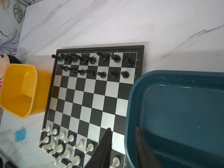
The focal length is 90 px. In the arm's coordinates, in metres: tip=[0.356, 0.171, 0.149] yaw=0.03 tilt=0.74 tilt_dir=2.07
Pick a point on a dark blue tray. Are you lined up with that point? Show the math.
Dark blue tray: at (195, 110)
Where the gripper would land, going straight down: (143, 113)
Error right in the image ≈ 0.098 m
Error up in the image ≈ 0.009 m
Image right, in the arm's axes = (cos(yaw), sin(yaw)) = (cos(0.03), sin(0.03)) = (1.000, 0.030)
Image up, in the arm's axes = (-sin(yaw), cos(yaw)) = (-0.030, 1.000)
Move = error right × image right + error up × image up = 0.098 × (1.000, 0.030) + 0.009 × (-0.030, 1.000) = (0.098, 0.012) m
Goal = tip + move = (0.356, 0.171) + (0.098, 0.012) = (0.454, 0.183) m
Distance to move = √(0.098² + 0.012²) = 0.099 m
Lined up (within 0.02 m)? 0.099 ≥ 0.02, so no
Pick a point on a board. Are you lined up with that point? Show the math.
Board: at (86, 99)
Where the gripper would land, going straight down: (143, 113)
Error right in the image ≈ -0.155 m
Error up in the image ≈ 0.031 m
Image right, in the arm's axes = (cos(yaw), sin(yaw)) = (cos(0.03), sin(0.03)) = (1.000, 0.030)
Image up, in the arm's axes = (-sin(yaw), cos(yaw)) = (-0.030, 1.000)
Move = error right × image right + error up × image up = -0.155 × (1.000, 0.030) + 0.031 × (-0.030, 1.000) = (-0.156, 0.026) m
Goal = tip + move = (0.356, 0.171) + (-0.156, 0.026) = (0.200, 0.197) m
Distance to move = √((-0.156)² + 0.026²) = 0.158 m
Lined up (within 0.02 m)? 0.158 ≥ 0.02, so no
